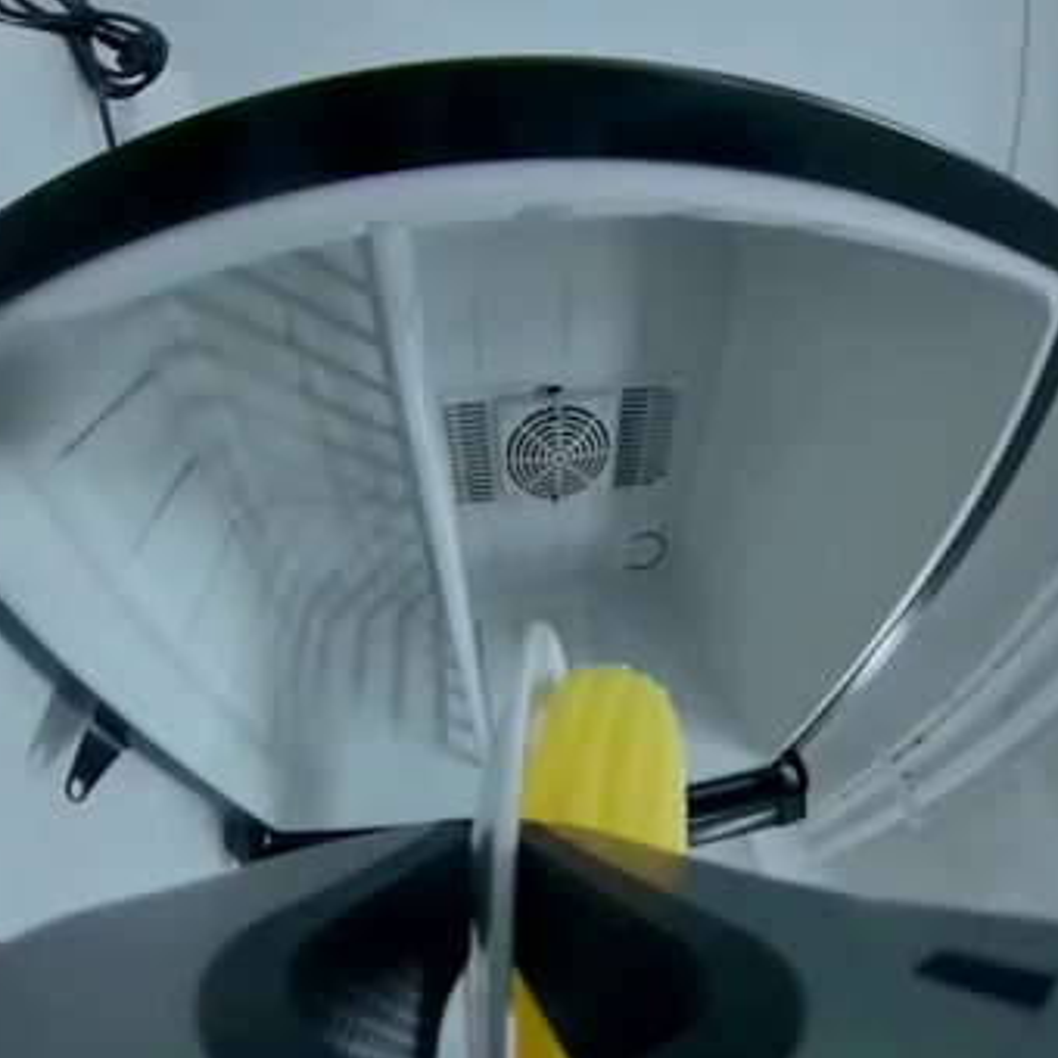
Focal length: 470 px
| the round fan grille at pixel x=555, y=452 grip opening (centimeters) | 8.0 |
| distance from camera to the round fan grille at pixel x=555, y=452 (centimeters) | 34.3 |
